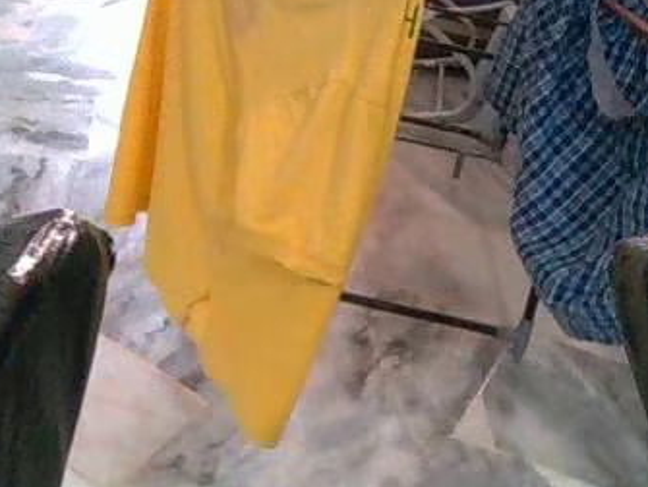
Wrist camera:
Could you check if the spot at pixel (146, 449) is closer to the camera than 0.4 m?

No

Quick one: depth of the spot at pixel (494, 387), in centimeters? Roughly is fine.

124 cm

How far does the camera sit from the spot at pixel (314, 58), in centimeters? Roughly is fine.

64 cm

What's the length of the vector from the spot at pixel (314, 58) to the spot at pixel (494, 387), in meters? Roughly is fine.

0.76 m

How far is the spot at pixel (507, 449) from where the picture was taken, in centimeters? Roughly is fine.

114 cm

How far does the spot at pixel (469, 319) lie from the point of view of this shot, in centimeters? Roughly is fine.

133 cm

